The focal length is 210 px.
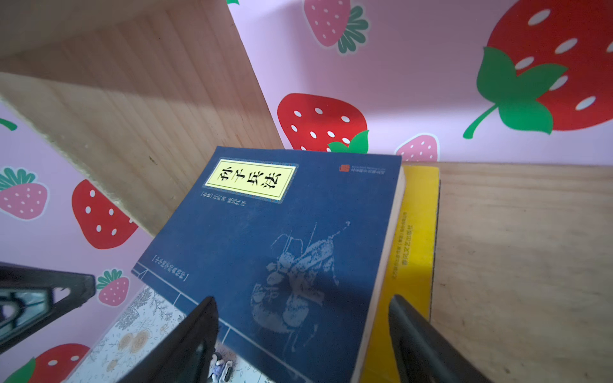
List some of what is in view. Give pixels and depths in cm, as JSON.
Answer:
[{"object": "navy book", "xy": [282, 232], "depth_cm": 14.2}, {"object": "yellow book", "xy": [417, 215], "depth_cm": 14.3}]

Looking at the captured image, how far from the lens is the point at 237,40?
0.243m

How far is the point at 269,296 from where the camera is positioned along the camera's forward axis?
11.9cm

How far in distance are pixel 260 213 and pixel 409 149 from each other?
307 mm

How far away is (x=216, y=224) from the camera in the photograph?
169mm

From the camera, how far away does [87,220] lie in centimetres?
50.1

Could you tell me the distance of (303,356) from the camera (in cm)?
9.7

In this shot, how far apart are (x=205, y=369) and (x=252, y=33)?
1.332 ft

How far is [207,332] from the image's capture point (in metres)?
0.086

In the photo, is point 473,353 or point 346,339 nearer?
point 346,339

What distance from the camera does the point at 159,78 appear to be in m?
0.183

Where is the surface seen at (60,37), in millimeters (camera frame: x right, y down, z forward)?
(-148, -85, 130)

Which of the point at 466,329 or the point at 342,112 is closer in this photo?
the point at 466,329

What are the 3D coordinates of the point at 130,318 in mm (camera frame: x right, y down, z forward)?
(-399, 283, 495)

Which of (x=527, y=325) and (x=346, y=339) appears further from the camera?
(x=527, y=325)

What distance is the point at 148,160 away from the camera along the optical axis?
182 mm

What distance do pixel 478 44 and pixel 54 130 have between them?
0.401 m

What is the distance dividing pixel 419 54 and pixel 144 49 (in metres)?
0.305
